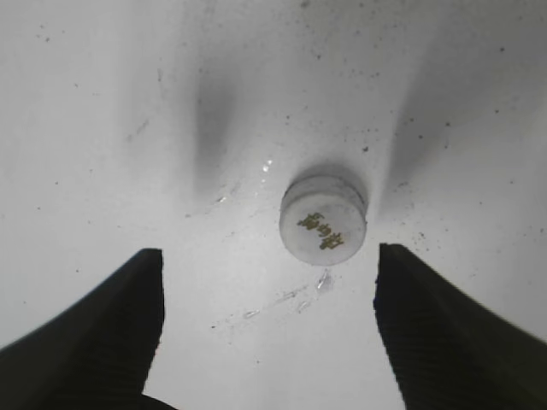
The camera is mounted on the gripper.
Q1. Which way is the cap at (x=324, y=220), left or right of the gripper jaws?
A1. right

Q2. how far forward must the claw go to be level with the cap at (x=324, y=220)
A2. 1.9 cm

